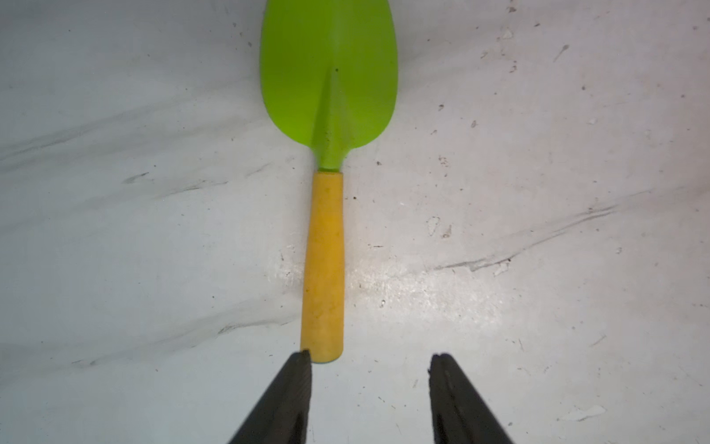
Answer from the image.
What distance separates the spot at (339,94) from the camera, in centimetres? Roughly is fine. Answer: Approximately 15 centimetres.
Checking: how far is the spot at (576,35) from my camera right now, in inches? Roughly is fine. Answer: Approximately 6 inches.
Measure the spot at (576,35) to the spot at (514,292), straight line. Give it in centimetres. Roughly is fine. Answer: Approximately 15 centimetres.
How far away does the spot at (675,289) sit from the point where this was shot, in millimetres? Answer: Approximately 191 millimetres.
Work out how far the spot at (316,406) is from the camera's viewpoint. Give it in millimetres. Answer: Approximately 236 millimetres.
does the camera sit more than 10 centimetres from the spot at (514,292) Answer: Yep.
